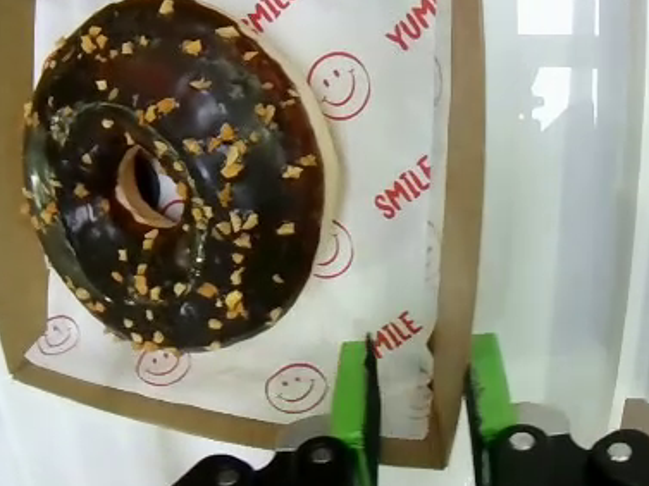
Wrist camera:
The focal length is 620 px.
extra depth of the spot at (603, 273) over the spot at (648, 59) (cm): 3.0
the chocolate donut at (174, 171) distance from viewpoint (cm): 14.5
3D distance between the chocolate donut at (174, 171) and the spot at (603, 273) (cm): 11.0
sensor-to-spot at (401, 476) distance (cm): 19.2
